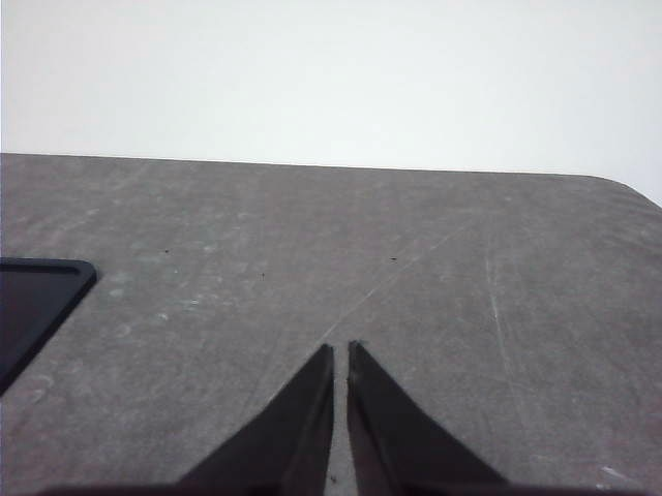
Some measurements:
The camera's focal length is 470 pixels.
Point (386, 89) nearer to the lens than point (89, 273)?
nope
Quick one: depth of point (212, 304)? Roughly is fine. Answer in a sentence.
I'd estimate 39 cm.
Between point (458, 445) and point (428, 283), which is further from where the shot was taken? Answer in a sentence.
That's point (428, 283).
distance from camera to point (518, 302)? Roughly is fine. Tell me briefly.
Somewhere near 41 cm.
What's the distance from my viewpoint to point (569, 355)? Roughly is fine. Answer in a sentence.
Point (569, 355) sits about 35 cm away.
